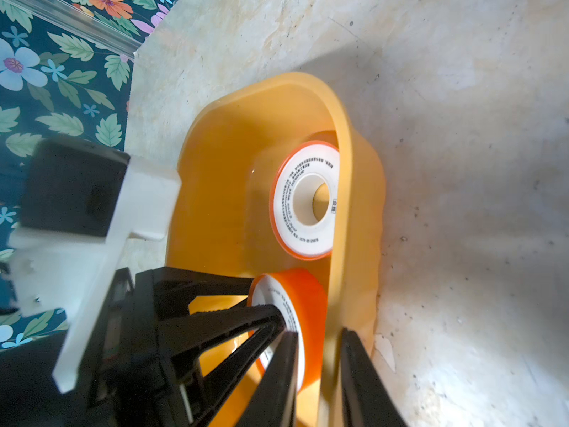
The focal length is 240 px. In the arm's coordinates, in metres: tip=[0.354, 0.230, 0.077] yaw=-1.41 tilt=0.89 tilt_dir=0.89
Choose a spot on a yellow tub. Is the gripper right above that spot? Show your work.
Yellow tub: pixel (250, 128)
Where the gripper would land: (372, 317)
Gap right in the picture ≈ -0.071 m
Gap up in the picture ≈ 0.113 m
Picture right, in the arm's axes = (cos(yaw), sin(yaw)) = (cos(-1.41), sin(-1.41)) = (0.160, -0.987)
Picture up, in the arm's axes = (-sin(yaw), cos(yaw)) = (0.987, 0.160)
Move = gap right × picture right + gap up × picture up = -0.071 × (0.160, -0.987) + 0.113 × (0.987, 0.160) = (0.100, 0.088) m
New position = tip + move = (0.354, 0.230) + (0.100, 0.088) = (0.454, 0.318) m
Distance to move = √(0.100² + 0.088²) = 0.133 m
Lined up (within 0.02 m)? 0.133 ≥ 0.02, so no
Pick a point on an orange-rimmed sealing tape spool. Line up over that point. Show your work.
Orange-rimmed sealing tape spool: pixel (309, 169)
Where the gripper would land: (372, 317)
Gap right in the picture ≈ -0.028 m
Gap up in the picture ≈ 0.081 m
Picture right, in the arm's axes = (cos(yaw), sin(yaw)) = (cos(-1.41), sin(-1.41)) = (0.160, -0.987)
Picture up, in the arm's axes = (-sin(yaw), cos(yaw)) = (0.987, 0.160)
Move = gap right × picture right + gap up × picture up = -0.028 × (0.160, -0.987) + 0.081 × (0.987, 0.160) = (0.075, 0.041) m
New position = tip + move = (0.354, 0.230) + (0.075, 0.041) = (0.429, 0.271) m
Distance to move = √(0.075² + 0.041²) = 0.085 m
Lined up to begin with (within 0.02 m)? 0.085 ≥ 0.02, so no
